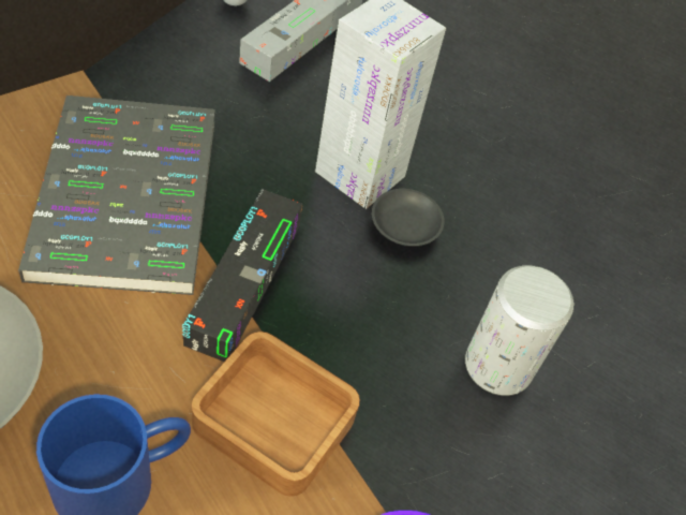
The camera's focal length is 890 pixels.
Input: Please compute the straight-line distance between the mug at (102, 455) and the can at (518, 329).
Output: 361 millimetres
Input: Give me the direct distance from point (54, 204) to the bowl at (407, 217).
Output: 358 millimetres
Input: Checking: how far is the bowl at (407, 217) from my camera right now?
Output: 935 millimetres
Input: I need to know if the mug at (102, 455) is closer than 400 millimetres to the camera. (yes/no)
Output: no
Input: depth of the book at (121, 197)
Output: 878 millimetres
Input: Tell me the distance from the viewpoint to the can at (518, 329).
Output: 738 millimetres
